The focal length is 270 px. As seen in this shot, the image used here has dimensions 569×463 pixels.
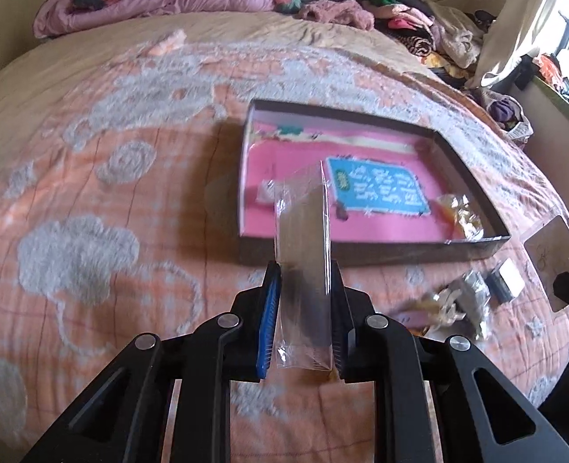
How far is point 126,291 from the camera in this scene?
18.7 centimetres

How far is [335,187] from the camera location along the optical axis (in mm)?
291

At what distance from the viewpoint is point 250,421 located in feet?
0.501

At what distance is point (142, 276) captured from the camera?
19.7 centimetres

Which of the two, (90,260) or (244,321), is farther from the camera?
(90,260)

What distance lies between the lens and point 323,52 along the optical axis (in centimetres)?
64.6

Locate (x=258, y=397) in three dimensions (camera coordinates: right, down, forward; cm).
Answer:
(-2.0, 11.6, 16.4)

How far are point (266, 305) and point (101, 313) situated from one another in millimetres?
168

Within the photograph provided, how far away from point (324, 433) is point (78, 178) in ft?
1.145

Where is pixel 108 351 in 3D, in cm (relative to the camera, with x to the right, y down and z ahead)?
(-13.3, 9.3, 16.1)

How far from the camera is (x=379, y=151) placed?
1.172 feet

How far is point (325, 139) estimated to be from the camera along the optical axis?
0.352 metres

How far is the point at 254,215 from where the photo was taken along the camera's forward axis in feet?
0.827

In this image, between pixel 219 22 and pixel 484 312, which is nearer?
pixel 484 312

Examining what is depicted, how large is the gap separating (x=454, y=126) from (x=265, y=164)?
47.7cm

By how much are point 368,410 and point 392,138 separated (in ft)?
1.201

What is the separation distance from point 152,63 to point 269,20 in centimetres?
76.9

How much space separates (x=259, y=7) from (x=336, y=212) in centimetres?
136.9

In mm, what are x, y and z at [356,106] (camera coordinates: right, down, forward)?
(131, -226, 445)

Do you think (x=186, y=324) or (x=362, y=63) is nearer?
(x=186, y=324)

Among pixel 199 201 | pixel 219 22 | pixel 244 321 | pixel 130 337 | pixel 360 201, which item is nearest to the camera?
pixel 244 321

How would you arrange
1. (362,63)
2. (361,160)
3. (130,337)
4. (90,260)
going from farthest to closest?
(362,63), (361,160), (90,260), (130,337)

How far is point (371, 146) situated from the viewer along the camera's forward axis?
363 mm
